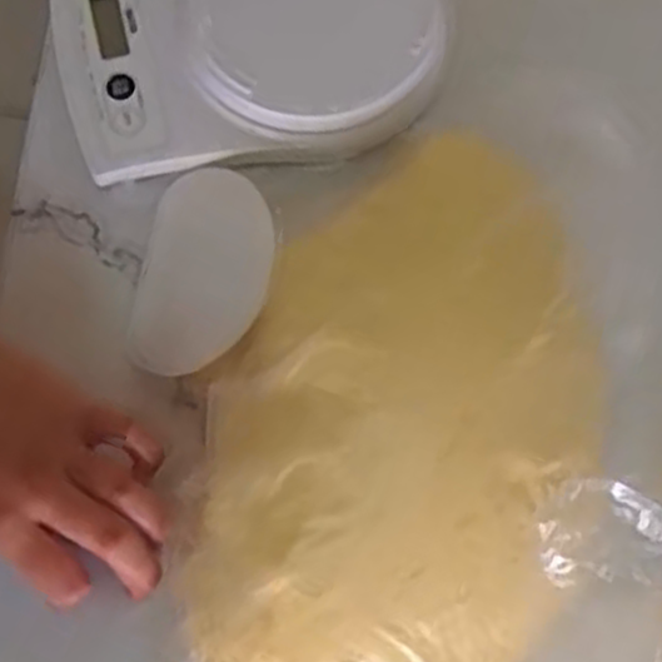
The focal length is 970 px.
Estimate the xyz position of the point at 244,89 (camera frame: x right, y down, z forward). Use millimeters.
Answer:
(-41, -114, 453)

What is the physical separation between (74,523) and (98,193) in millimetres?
163

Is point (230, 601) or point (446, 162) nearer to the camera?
point (230, 601)

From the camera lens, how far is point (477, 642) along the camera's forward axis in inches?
15.70

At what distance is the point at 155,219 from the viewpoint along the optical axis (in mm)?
471

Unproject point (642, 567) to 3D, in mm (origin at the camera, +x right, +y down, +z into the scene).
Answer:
(120, 91, 387)

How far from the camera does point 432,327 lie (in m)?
0.40

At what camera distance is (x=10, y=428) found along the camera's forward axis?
1.396 feet

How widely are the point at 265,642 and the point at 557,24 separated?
333 mm

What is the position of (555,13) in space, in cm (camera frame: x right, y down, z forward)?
(11.5, -16.3, 49.7)

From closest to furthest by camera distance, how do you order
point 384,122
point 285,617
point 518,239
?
point 285,617 → point 518,239 → point 384,122

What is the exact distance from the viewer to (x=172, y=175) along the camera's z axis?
47.1 centimetres

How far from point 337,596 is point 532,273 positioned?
161mm

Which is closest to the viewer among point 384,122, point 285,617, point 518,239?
point 285,617

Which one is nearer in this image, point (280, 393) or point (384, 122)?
point (280, 393)

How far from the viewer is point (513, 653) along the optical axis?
0.40 meters

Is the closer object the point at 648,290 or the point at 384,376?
the point at 384,376

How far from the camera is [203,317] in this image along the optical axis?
1.513 feet

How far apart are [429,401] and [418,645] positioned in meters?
0.10

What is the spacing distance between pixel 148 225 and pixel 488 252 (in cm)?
16.6

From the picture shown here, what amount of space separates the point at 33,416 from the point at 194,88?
174 mm

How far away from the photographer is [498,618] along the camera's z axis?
40.1 centimetres

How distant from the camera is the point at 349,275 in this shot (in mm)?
418
